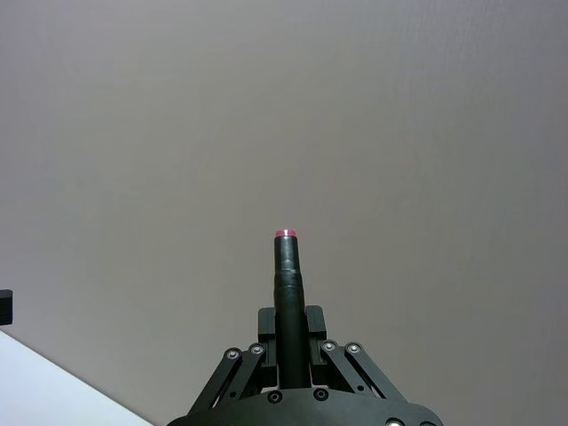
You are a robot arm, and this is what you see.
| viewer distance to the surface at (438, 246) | 238mm |
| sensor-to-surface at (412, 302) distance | 248mm |
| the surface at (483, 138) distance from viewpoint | 223mm |
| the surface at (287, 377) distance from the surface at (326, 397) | 33mm |
